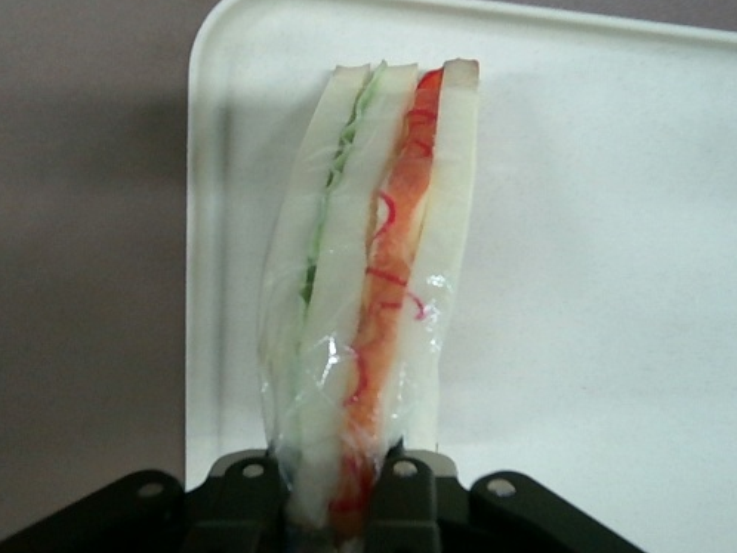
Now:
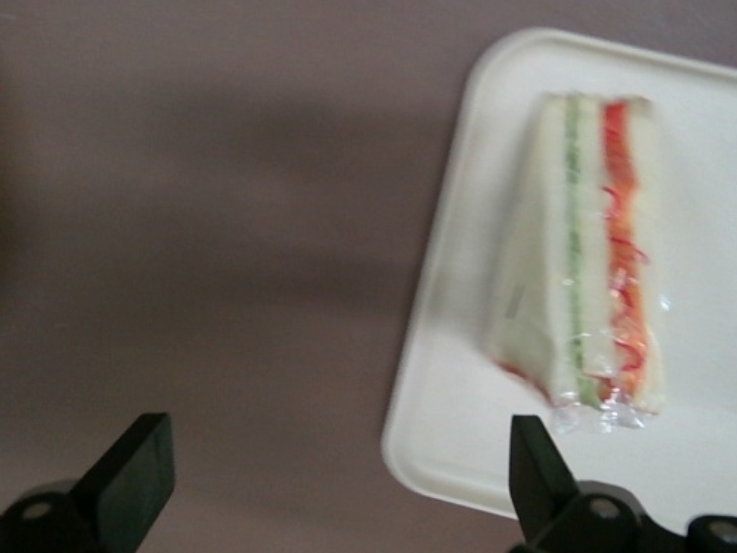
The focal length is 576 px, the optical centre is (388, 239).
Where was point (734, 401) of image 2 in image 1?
[614, 426]
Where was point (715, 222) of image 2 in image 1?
[556, 213]
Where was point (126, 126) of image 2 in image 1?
out of view
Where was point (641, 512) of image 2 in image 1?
on the gripper
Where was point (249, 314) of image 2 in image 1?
out of view
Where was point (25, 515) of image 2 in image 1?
on the gripper
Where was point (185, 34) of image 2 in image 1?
out of view
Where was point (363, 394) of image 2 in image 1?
hidden
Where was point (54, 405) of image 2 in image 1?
out of view
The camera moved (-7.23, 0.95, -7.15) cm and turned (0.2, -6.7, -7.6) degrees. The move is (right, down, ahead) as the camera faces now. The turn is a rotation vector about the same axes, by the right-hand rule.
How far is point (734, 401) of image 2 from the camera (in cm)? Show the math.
In image 1: (614, 426)
Lens distortion: small
With the camera's turn undone = (614, 426) rotated by (-0.2, 6.7, 7.6) degrees = (667, 473)
Shift in y = 473 − 401 = 72 px
Pixels from centre = 473 − 239 = 234 px
Depth = (focal length × move down − pixels from centre × move ahead) / shift = (576 × 0.95 − 234 × (-7.15)) / 72 = (547.2 − (-1673.1)) / 72 = 2220.3 / 72 = 30.8 cm
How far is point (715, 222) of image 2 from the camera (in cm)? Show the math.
In image 1: (556, 213)
Lens distortion: small
With the camera's turn undone = (556, 213) rotated by (-0.2, 6.7, 7.6) degrees = (634, 242)
Shift in x = 634 − 715 = -81 px
Pixels from centre = 634 − 388 = 246 px
Depth = (focal length × move right − pixels from centre × move ahead) / shift = (576 × (-7.23) − 246 × (-7.15)) / (-81) = (-4164.48 − (-1758.9)) / (-81) = -2405.58 / (-81) = 29.7 cm
